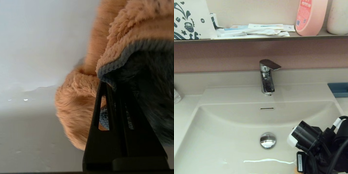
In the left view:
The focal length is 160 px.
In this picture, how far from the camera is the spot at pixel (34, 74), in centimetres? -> 15.8
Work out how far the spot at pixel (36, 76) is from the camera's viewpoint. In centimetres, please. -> 15.9
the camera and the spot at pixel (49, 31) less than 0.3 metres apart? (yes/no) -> Yes
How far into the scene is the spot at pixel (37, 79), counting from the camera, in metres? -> 0.160
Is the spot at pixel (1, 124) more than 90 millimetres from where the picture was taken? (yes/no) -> Yes
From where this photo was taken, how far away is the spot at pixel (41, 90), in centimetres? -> 16.3
